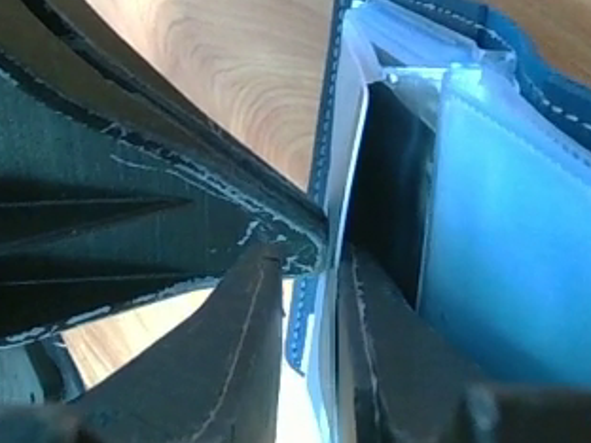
distance camera point column 14, row 40
I need it in centimetres.
approx. 12.6 cm
How far is point column 512, row 184 away from point column 453, row 231 in centimetres?
approx. 1.6 cm
Of the two, point column 16, row 317 and point column 429, row 212, which is closest to the camera?
point column 429, row 212
Of the two, point column 453, row 231 and point column 131, row 52, which is closest to the camera?
point column 453, row 231
i need the depth for point column 512, row 184
I need it in centimetres.
approx. 11.7 cm
please estimate depth for point column 63, row 392
I need it in centimetres.
approx. 35.6 cm
